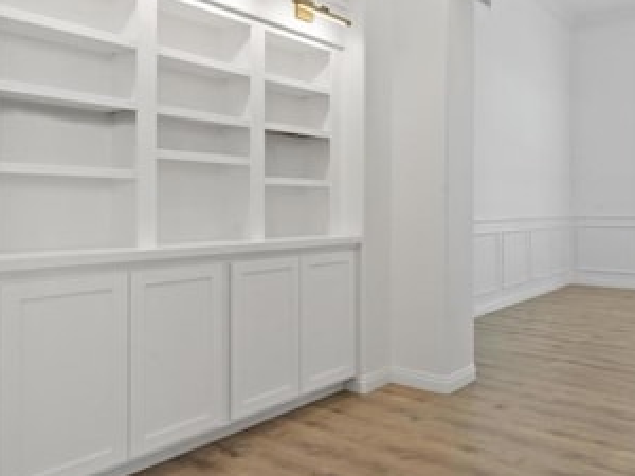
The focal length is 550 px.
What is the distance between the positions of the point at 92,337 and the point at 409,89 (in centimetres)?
222

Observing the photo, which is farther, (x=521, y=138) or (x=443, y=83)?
(x=521, y=138)

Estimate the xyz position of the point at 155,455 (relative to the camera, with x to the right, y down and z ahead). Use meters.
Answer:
(-0.67, 0.96, 2.65)

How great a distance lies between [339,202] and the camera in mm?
3417

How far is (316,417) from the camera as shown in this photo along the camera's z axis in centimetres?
308

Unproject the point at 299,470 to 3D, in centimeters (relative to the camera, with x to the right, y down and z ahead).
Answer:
(-5, 100, 248)

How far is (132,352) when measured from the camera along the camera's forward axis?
2473mm

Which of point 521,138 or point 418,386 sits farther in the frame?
point 521,138

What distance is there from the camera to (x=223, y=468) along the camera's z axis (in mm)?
2575

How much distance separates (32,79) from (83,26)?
29cm

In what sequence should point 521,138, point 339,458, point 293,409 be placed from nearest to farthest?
point 339,458
point 293,409
point 521,138

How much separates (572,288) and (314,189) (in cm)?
509

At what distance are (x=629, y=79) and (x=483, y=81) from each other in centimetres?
277

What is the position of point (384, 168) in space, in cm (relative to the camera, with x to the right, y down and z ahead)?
(45, -45, 344)

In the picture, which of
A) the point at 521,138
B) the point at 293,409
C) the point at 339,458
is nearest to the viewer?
the point at 339,458

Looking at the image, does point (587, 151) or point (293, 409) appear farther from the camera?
point (587, 151)

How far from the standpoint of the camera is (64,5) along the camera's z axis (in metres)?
2.47

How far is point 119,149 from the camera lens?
2.59 metres

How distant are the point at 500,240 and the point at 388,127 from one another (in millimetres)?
3024

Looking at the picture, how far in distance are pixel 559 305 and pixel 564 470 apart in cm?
403

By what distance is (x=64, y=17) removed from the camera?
247cm

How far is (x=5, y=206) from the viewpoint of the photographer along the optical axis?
2.34 meters

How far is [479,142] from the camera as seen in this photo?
18.6 ft
